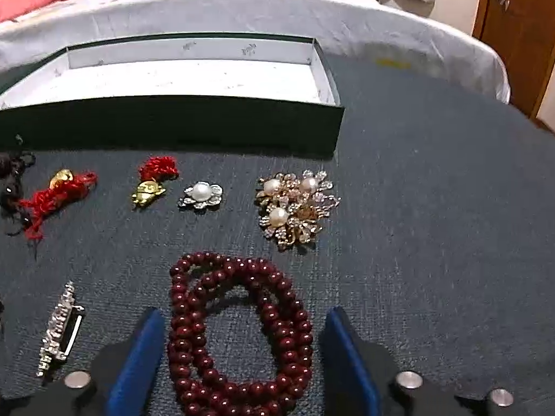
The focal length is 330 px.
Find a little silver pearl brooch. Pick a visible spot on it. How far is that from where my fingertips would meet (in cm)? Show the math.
Where the fingertips would meet: at (247, 324), depth ≈ 12.9 cm
Little silver pearl brooch: at (202, 195), depth ≈ 17.1 cm
Ahead = object depth − fingertip depth = 17.1 − 12.9 = 4.2 cm
Right of the fingertips ≈ -2.3 cm
Down from the fingertips ≈ -5.6 cm
Straight-line distance = √(ahead² + right² + down²) = √(4.2² + (-2.3)² + (-5.6)²) = 7.4 cm
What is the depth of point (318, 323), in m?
0.127
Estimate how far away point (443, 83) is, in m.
0.416
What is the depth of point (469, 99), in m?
0.367
